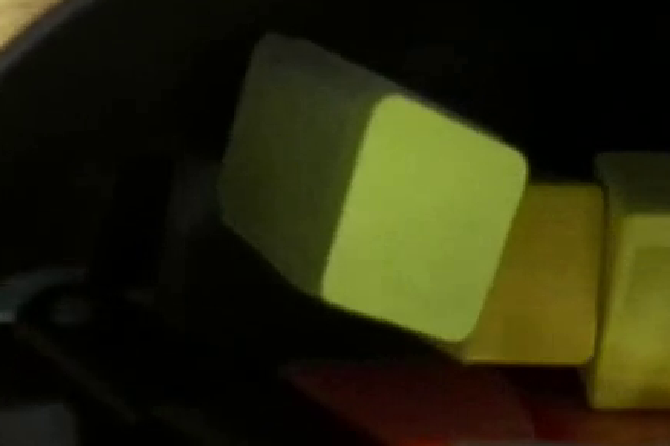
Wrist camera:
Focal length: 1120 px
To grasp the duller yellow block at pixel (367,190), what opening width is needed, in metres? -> 0.027 m
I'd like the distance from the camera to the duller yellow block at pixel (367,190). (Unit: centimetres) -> 13.6 cm
